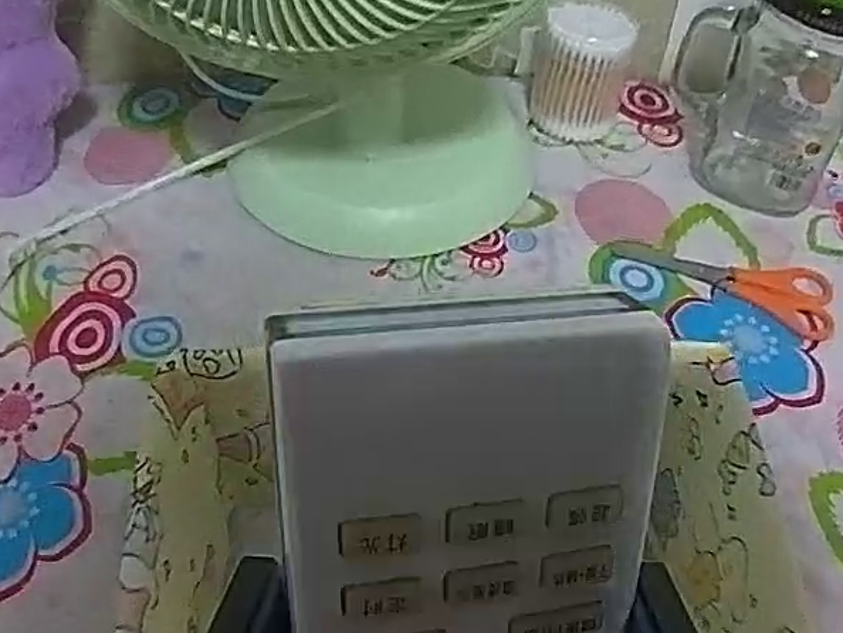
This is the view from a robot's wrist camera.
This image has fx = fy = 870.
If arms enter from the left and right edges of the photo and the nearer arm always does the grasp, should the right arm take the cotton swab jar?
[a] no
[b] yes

b

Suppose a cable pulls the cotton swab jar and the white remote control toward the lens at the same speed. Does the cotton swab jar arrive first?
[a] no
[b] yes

a

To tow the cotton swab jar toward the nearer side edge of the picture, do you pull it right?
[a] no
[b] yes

b

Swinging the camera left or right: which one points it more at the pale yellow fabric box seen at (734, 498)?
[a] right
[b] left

a

